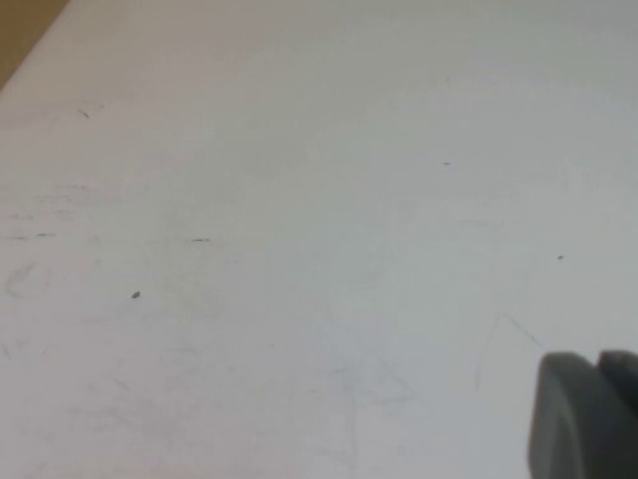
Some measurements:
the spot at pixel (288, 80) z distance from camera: 52.2 cm
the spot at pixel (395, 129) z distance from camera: 46.8 cm
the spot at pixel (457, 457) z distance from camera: 28.0 cm
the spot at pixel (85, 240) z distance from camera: 38.6 cm
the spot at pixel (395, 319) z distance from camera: 33.8 cm
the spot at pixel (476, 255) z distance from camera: 37.2 cm
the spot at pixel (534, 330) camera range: 33.1 cm
